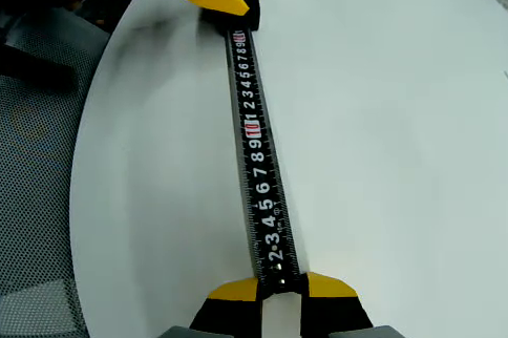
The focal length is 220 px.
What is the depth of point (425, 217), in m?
0.14
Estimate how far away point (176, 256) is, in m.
0.13
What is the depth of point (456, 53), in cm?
19.0
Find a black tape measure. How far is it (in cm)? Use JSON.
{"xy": [270, 231], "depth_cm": 11.4}
